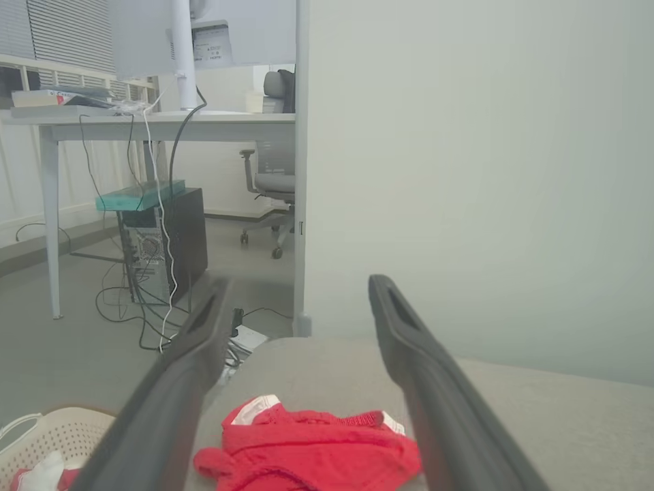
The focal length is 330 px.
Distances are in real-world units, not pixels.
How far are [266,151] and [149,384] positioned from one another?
8.137 ft

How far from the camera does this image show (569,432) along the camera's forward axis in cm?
39.8

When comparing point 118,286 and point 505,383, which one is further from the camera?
point 118,286

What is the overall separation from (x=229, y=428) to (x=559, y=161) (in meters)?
0.774

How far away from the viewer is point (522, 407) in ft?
1.447

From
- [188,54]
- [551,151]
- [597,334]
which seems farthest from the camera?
[188,54]

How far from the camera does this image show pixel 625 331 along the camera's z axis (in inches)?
29.70

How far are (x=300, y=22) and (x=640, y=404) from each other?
91.2 cm

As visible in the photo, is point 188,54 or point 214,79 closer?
point 188,54

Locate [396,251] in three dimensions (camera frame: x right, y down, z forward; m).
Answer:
(0.169, 0.018, 0.836)

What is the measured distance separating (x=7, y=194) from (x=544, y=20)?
279.9 cm

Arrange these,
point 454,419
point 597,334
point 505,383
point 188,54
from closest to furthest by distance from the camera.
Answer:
point 454,419 → point 505,383 → point 597,334 → point 188,54

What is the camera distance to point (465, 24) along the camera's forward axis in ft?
2.212

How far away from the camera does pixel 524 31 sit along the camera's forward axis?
0.655m

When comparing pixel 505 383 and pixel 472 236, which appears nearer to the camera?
pixel 505 383

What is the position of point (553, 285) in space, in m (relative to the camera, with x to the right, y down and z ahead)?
(0.510, 0.091, 0.768)

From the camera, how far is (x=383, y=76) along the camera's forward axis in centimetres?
73.5

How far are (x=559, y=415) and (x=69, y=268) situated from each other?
7.875 ft

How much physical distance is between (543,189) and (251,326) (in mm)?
1147

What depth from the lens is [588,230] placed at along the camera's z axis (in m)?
0.721

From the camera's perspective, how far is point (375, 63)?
0.732 metres

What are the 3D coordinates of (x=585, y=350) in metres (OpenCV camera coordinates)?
(0.606, 0.248, 0.787)

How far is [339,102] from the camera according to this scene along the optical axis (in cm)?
77.2
